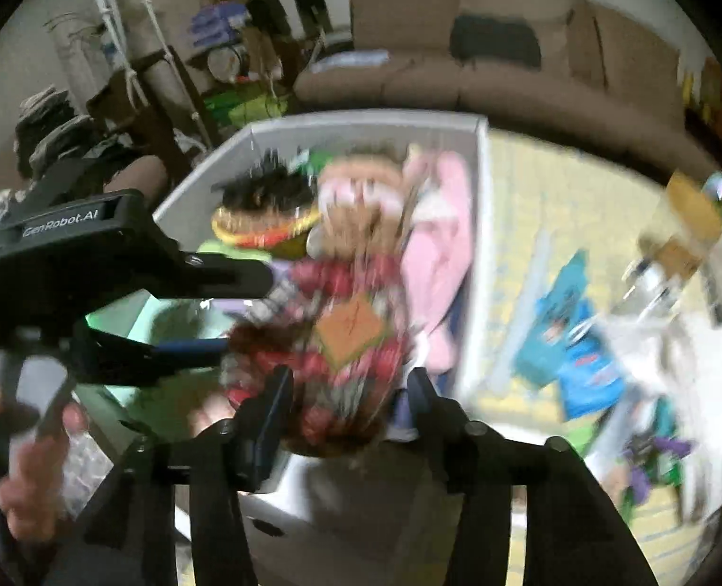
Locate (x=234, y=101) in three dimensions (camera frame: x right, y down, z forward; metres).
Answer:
(-0.655, -1.013, 1.185)

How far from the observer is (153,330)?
226 mm

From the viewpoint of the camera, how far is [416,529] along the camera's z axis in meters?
0.153

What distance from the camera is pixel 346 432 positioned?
0.405 feet

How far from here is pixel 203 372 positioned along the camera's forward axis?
197mm

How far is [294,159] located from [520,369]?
316mm

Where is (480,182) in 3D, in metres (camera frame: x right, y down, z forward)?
(0.090, -0.083, 0.194)

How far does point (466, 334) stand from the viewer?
0.134 m

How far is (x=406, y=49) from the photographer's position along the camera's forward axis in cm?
102.5

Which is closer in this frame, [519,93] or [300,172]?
[300,172]

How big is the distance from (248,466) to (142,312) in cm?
26.2

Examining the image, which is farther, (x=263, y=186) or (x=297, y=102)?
(x=297, y=102)

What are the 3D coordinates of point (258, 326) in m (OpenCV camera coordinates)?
(-0.057, 0.019, 0.155)

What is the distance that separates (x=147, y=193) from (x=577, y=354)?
102.5 centimetres

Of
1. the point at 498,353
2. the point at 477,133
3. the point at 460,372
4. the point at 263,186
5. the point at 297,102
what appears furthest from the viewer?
the point at 297,102

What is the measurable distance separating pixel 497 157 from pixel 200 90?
6.137 ft

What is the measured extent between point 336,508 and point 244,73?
187.0 cm

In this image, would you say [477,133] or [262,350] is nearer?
[262,350]

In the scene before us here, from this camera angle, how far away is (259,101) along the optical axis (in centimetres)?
106.8

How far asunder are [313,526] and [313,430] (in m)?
0.118

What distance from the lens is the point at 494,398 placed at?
0.201 meters

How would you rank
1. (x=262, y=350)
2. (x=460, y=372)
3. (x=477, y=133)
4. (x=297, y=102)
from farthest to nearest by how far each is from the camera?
(x=297, y=102) > (x=477, y=133) > (x=262, y=350) > (x=460, y=372)

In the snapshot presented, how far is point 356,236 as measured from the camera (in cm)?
19.7
